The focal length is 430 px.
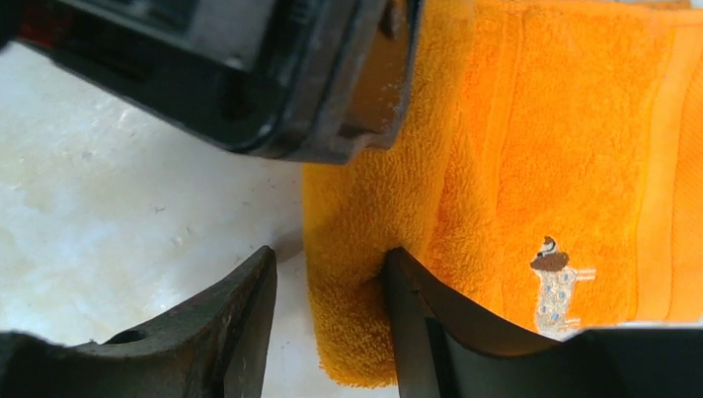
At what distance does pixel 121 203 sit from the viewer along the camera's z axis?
132 mm

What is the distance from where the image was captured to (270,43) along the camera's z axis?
33 millimetres

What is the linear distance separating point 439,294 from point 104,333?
0.378 feet

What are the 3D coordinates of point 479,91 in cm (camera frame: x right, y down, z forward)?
(4.3, -3.7, 14.5)

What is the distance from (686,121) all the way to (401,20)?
153mm

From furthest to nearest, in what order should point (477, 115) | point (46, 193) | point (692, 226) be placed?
point (692, 226) > point (477, 115) > point (46, 193)

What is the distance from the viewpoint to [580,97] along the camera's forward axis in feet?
0.513

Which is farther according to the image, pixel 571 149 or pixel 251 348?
pixel 571 149

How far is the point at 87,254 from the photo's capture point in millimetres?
133

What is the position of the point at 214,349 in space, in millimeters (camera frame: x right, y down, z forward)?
(-24, 26, 74)

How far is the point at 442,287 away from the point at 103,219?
0.344 feet

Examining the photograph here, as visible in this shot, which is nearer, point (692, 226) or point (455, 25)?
point (455, 25)

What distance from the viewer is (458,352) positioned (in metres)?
0.063

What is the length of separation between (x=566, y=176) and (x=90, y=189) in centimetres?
16.5

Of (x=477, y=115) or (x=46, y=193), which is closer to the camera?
(x=46, y=193)

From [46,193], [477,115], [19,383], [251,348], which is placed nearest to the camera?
[19,383]

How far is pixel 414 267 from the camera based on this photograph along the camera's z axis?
0.119m

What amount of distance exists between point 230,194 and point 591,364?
0.122 meters

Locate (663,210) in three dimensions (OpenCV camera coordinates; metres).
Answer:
(0.129, 0.005, 0.177)

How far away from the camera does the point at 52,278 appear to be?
13.3 cm

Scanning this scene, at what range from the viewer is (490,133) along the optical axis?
0.494ft

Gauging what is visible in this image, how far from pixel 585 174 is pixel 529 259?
0.039 m

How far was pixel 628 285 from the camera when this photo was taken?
179 millimetres
